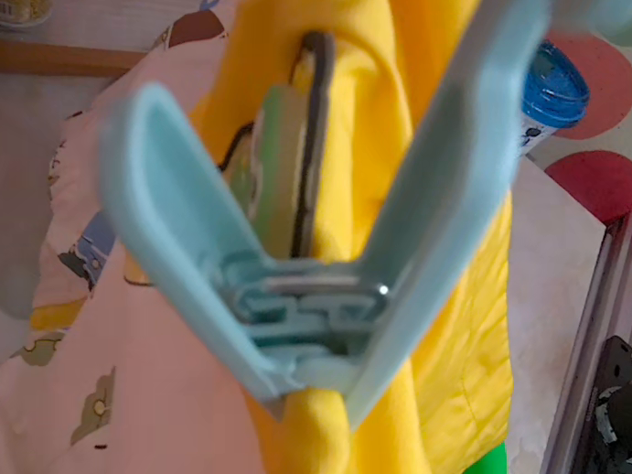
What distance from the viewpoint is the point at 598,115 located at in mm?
789

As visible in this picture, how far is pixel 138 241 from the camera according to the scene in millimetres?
60

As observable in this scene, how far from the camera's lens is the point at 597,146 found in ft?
2.657

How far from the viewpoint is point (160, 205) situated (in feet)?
0.202

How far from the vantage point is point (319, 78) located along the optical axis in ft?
0.269

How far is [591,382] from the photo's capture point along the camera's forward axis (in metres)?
0.628

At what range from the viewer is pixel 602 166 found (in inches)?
32.28

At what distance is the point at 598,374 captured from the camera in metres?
0.637

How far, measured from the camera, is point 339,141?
82 millimetres

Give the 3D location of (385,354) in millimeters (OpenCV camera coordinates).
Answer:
(8, 13, 72)

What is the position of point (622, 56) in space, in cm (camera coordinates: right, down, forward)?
(33.8, -17.9, 74.3)
